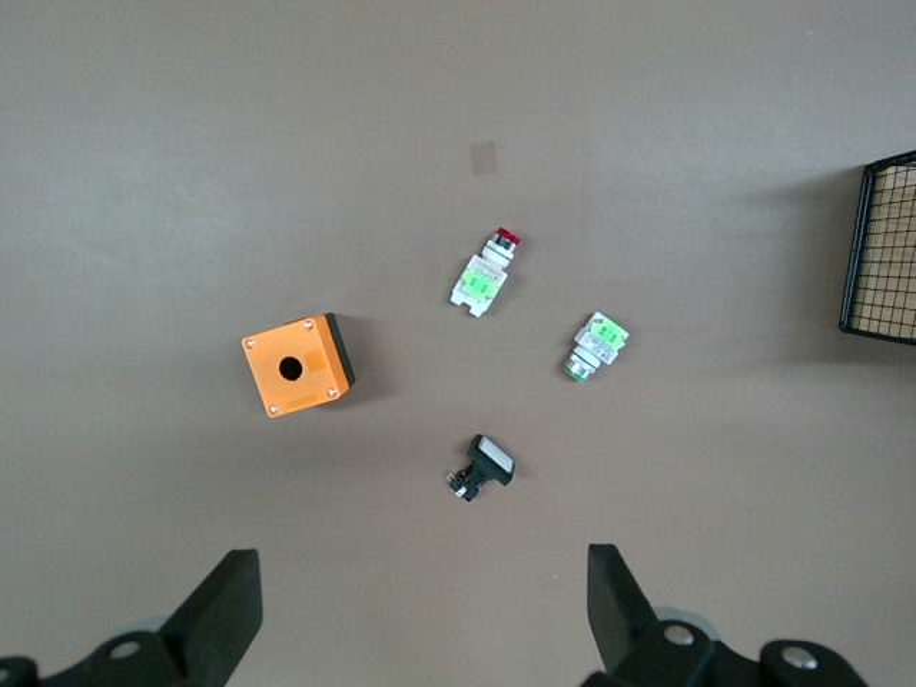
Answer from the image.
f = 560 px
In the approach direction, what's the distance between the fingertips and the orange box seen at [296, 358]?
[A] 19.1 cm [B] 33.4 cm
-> B
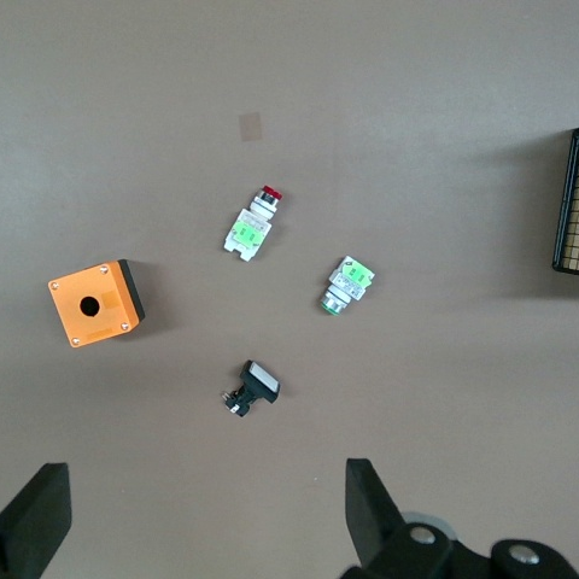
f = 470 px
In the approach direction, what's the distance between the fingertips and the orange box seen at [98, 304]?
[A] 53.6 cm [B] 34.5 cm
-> B
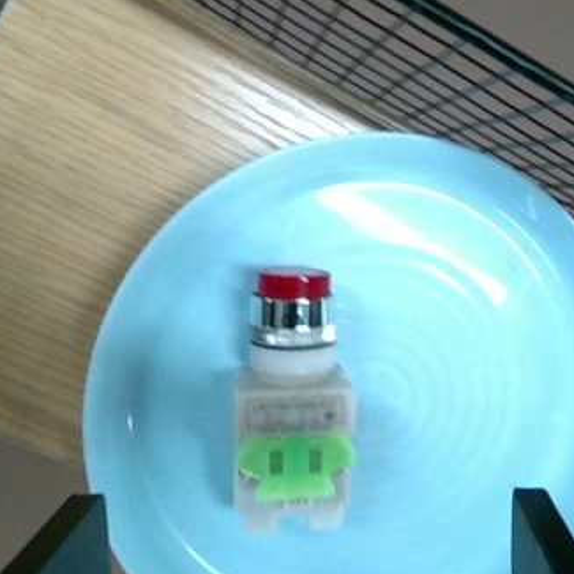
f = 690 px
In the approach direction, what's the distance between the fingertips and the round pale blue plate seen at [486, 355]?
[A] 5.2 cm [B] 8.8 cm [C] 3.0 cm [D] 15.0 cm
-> B
